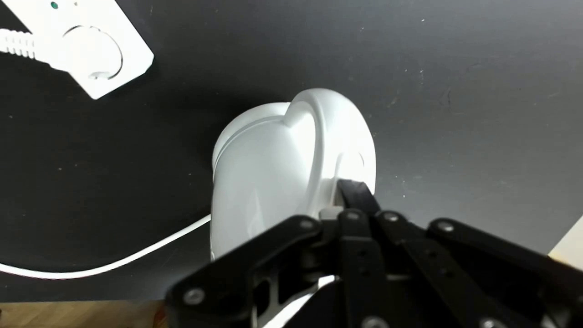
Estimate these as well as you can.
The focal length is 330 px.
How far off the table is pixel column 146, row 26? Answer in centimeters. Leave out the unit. 0.0
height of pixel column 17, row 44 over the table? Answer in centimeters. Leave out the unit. 5.5
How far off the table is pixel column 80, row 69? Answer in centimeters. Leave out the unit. 4.5
